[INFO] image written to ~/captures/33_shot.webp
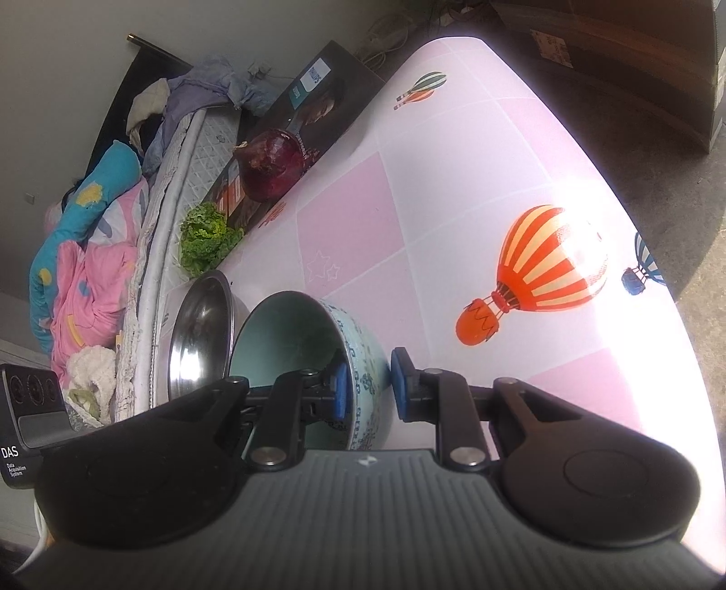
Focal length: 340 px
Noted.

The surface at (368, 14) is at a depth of 119.8 cm.
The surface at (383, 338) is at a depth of 20.3 cm.
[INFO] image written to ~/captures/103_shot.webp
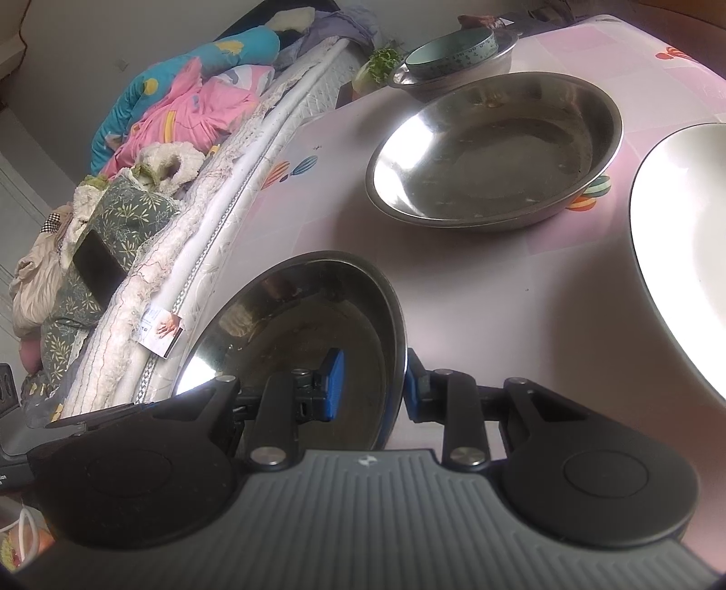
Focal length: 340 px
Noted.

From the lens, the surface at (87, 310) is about 46.2 cm away.
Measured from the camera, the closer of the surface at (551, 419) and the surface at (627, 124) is the surface at (551, 419).
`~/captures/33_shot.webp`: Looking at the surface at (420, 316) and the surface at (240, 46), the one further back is the surface at (240, 46).
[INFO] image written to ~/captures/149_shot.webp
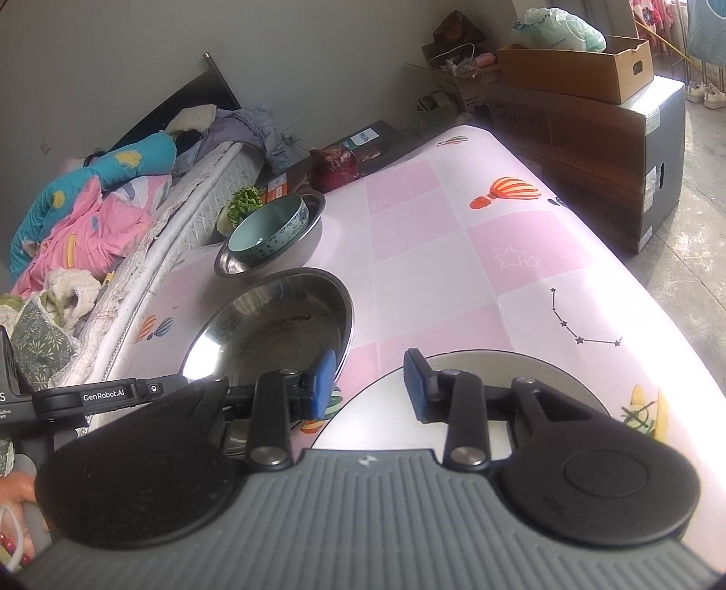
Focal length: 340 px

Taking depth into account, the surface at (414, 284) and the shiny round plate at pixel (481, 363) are 13.4 cm apart.
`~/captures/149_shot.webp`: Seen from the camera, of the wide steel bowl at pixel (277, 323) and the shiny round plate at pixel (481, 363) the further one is the wide steel bowl.
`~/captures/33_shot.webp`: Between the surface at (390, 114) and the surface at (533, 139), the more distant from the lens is the surface at (390, 114).
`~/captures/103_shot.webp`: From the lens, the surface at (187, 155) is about 62.9 cm away.
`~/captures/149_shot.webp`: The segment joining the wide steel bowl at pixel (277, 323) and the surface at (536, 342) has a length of 24.4 cm.
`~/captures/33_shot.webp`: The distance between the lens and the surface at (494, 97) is 22.3 cm.
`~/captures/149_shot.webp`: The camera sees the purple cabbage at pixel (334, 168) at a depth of 60.5 cm.
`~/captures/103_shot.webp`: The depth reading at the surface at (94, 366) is 30.8 cm.
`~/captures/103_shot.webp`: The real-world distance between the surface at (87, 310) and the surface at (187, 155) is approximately 38.5 cm.
